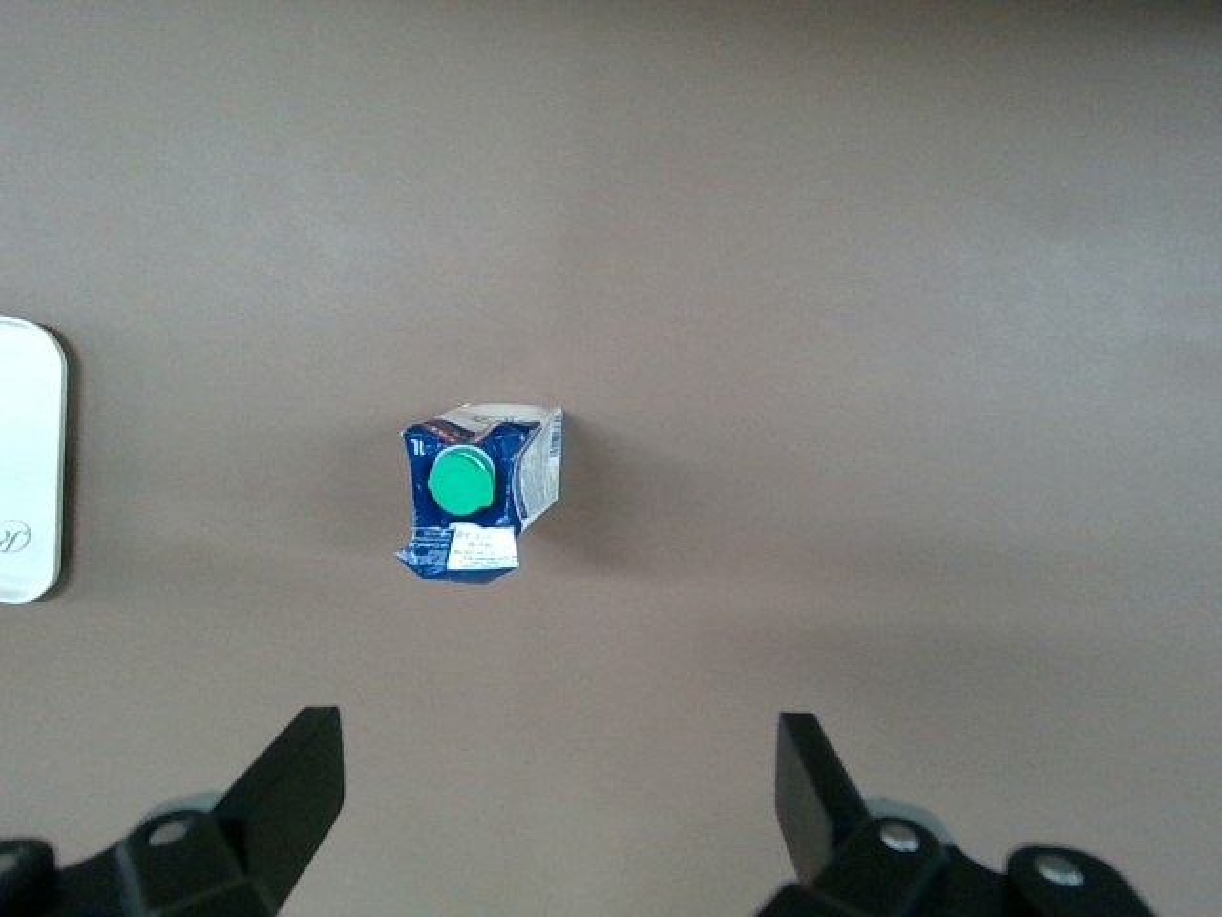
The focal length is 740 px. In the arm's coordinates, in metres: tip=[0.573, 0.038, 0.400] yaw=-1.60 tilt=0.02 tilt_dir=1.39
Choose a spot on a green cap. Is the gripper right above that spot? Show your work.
Green cap: at (464, 472)
Going straight down, the gripper lands at: (609, 480)
Offset right in the picture ≈ -0.066 m
Offset up in the picture ≈ 0.032 m
Picture right, in the arm's axes = (cos(yaw), sin(yaw)) = (cos(-1.60), sin(-1.60)) = (-0.029, -1.000)
Picture up, in the arm's axes = (-sin(yaw), cos(yaw)) = (1.000, -0.029)
Move = offset right × picture right + offset up × picture up = -0.066 × (-0.029, -1.000) + 0.032 × (1.000, -0.029) = (0.034, 0.065) m
Goal = tip + move = (0.573, 0.038) + (0.034, 0.065) = (0.607, 0.103) m
Distance to move = √(0.034² + 0.065²) = 0.073 m
Lined up (within 0.02 m)? 0.073 ≥ 0.02, so no
